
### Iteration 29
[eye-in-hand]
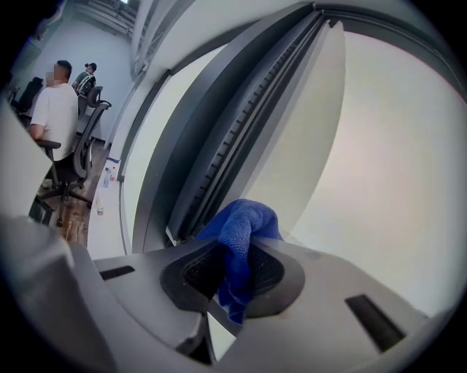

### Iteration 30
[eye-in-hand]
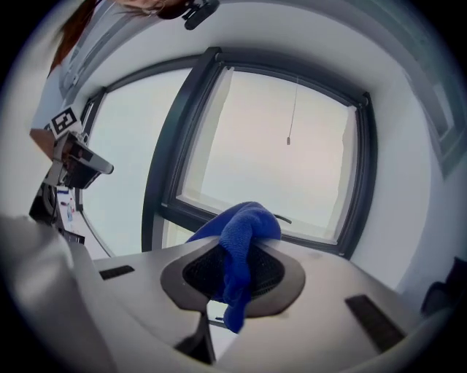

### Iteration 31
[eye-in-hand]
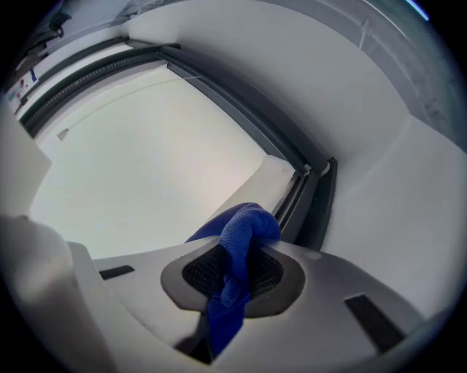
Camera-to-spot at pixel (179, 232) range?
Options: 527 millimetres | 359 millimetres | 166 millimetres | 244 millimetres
166 millimetres
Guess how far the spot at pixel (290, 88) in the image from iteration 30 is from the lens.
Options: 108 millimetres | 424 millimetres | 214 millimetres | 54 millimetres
424 millimetres
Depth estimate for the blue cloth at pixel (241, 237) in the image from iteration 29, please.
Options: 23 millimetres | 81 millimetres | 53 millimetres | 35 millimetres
81 millimetres
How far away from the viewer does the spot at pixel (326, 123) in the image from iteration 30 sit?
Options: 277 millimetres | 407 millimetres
407 millimetres
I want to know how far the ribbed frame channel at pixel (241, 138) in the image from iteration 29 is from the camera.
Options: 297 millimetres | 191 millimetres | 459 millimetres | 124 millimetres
124 millimetres
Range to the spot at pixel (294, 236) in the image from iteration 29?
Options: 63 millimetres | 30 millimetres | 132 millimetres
132 millimetres
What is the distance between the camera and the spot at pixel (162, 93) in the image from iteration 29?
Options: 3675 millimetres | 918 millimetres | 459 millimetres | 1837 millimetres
918 millimetres
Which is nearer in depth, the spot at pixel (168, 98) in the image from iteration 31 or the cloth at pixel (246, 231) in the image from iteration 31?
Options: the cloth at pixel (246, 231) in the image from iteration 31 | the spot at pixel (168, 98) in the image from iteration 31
the cloth at pixel (246, 231) in the image from iteration 31
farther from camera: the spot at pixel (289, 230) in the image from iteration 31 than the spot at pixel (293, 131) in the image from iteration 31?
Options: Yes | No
No
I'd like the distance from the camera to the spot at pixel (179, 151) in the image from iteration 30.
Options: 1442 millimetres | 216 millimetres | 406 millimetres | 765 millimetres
406 millimetres
